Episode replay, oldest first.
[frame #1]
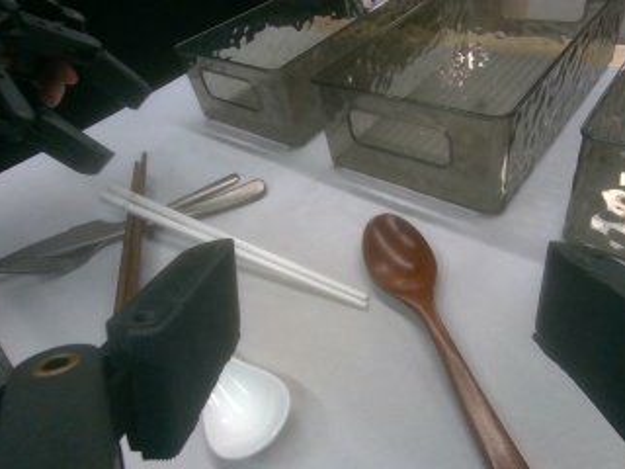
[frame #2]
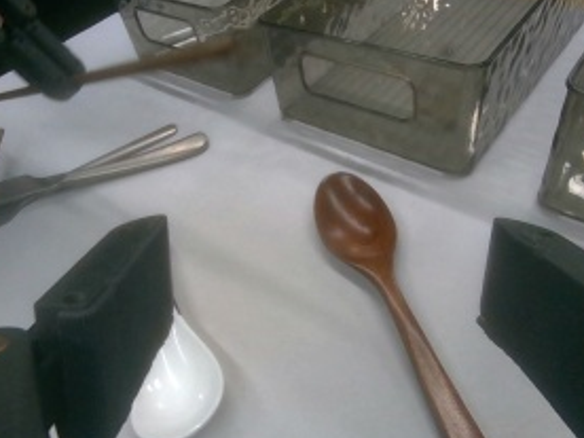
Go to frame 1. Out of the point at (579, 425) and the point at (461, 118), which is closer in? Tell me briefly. the point at (579, 425)
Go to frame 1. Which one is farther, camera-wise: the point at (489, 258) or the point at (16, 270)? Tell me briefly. The point at (16, 270) sits farther back.
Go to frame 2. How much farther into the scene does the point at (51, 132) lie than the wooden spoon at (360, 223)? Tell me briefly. I'd say 5.8 inches.
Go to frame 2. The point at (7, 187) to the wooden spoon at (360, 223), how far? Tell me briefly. Best guess: 10.5 inches.
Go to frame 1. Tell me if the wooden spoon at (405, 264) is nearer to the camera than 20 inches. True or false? true
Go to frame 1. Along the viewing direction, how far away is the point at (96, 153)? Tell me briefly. 10.4 inches.
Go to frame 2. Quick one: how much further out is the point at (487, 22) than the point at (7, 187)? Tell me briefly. By about 2.3 inches.
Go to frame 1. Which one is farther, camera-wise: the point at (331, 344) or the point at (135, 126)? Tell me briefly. The point at (135, 126), it's more distant.
